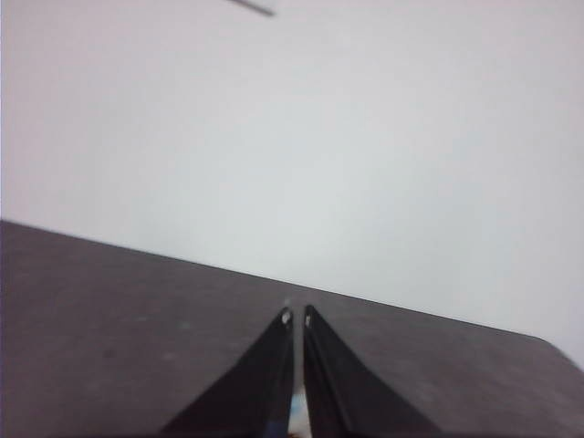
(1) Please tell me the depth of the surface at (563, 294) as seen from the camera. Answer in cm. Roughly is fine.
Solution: Estimated at 108 centimetres.
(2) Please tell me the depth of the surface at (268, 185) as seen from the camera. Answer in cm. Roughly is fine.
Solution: Estimated at 77 centimetres.
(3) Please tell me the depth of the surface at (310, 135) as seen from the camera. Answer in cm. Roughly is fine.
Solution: Estimated at 75 centimetres.
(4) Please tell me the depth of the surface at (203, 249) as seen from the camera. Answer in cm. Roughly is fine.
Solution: Estimated at 81 centimetres.
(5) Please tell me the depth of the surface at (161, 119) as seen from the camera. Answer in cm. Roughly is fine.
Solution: Estimated at 69 centimetres.
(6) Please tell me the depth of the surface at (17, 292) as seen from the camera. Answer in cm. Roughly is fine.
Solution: Estimated at 58 centimetres.
